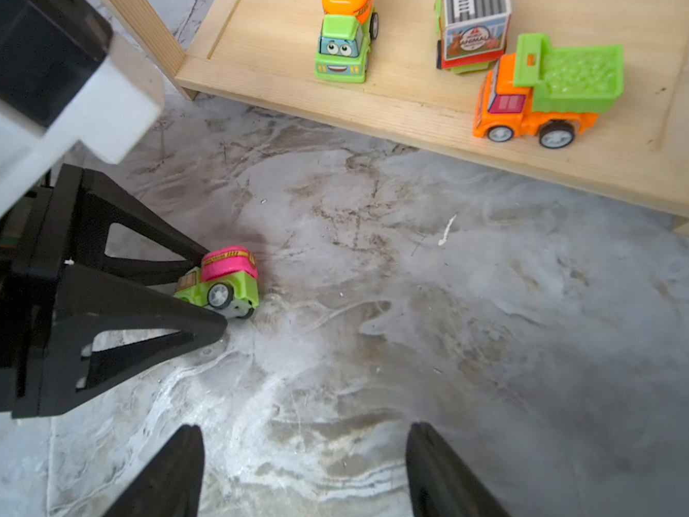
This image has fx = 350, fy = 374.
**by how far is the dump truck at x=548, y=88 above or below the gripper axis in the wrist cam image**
Up by 8 cm.

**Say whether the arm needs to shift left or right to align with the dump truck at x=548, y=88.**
Right.

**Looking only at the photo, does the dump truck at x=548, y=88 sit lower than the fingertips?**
No.

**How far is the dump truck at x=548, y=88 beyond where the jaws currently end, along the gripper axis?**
Approximately 9 cm.

